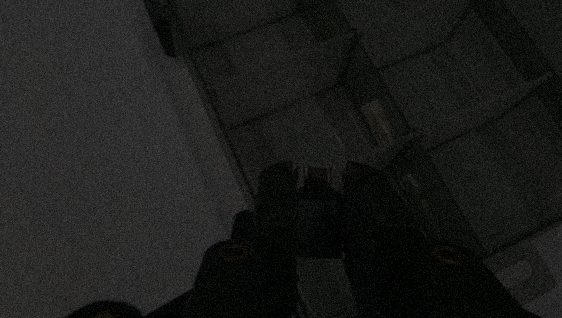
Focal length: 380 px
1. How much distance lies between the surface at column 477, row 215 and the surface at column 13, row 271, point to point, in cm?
roughly 20.7 cm
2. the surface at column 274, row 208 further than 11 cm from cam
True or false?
false
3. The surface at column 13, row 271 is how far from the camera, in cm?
roughly 16.3 cm
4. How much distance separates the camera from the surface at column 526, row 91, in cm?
roughly 15.5 cm
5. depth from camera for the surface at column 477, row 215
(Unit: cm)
roughly 17.2 cm
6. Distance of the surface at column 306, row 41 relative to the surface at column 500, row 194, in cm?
roughly 12.0 cm
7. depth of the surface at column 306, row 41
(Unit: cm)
roughly 19.9 cm
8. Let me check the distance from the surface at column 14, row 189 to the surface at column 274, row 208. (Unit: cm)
roughly 15.5 cm
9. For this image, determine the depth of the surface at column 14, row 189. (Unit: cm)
roughly 17.5 cm
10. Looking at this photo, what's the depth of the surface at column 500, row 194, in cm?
roughly 17.4 cm
